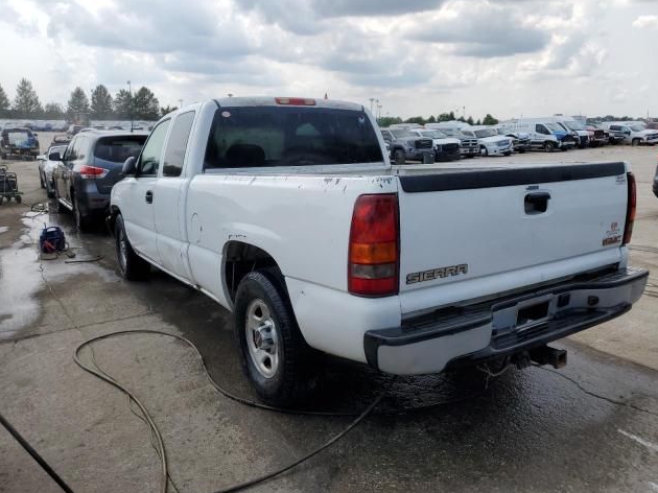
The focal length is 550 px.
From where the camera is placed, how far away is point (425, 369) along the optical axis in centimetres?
266

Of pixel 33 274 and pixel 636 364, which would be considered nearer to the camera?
pixel 636 364

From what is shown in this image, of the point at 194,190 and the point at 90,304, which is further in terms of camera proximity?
the point at 90,304

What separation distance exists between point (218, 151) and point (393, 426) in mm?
2461

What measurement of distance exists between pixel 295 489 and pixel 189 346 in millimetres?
2126

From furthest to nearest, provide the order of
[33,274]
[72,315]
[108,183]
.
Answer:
[108,183], [33,274], [72,315]

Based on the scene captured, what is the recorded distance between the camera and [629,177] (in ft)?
11.7

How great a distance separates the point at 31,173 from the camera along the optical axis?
24555mm

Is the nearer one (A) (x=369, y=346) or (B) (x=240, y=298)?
(A) (x=369, y=346)

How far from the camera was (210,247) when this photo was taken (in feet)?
13.3

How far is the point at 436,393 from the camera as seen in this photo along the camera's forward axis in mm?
3747

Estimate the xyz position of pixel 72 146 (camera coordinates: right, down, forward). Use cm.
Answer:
(-510, -198, 1104)

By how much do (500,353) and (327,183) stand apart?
1.24 metres

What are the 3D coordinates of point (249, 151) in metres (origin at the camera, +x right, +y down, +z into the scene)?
(-0.64, -0.76, 4.44)

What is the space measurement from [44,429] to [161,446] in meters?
0.79

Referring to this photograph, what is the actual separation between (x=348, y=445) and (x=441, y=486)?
23.2 inches

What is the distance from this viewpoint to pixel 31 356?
441cm

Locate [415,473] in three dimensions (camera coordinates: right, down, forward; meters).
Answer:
(0.44, 1.17, 2.85)

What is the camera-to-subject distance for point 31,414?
3499 mm

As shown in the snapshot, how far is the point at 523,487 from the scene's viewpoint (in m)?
2.72

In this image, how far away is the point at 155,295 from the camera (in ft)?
20.1

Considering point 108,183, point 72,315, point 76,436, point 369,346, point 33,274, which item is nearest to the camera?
point 369,346

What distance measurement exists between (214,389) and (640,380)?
2961 millimetres
